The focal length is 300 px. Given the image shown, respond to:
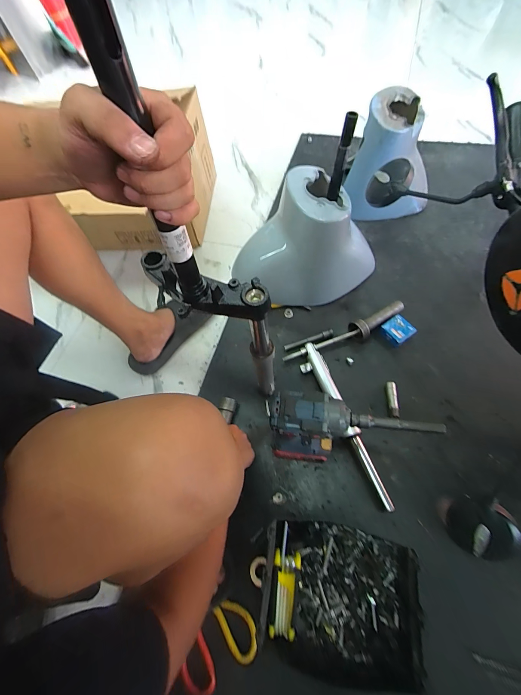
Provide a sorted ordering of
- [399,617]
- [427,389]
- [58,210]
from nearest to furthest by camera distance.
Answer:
[399,617] < [58,210] < [427,389]

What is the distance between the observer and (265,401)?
70.5 cm

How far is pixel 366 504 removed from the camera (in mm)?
589

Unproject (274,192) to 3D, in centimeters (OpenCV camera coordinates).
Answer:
(4.9, -55.8, 106.6)

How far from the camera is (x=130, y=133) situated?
7.57 inches

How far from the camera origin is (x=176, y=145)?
21.9cm

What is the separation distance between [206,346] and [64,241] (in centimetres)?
39.3

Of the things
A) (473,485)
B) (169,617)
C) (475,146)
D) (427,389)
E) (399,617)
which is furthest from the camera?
(475,146)

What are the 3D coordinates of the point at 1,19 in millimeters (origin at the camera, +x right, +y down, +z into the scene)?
(-1313, -1656, 1502)

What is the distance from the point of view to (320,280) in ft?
2.497

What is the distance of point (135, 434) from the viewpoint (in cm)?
24.5

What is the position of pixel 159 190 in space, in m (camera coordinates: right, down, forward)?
(-0.081, -0.127, 0.239)

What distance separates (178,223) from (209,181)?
88.6 cm

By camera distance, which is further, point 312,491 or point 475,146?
point 475,146

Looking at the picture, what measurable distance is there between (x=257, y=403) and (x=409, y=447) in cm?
34.4

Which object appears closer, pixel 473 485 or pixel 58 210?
pixel 58 210

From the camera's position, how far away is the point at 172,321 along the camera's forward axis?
753mm

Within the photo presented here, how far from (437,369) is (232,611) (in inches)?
25.74

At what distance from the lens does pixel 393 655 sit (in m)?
0.413

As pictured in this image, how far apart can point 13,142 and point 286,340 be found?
2.008 ft

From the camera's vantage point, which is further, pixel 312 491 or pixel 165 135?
pixel 312 491

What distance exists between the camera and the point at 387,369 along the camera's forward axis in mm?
722

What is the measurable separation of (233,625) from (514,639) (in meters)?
0.458
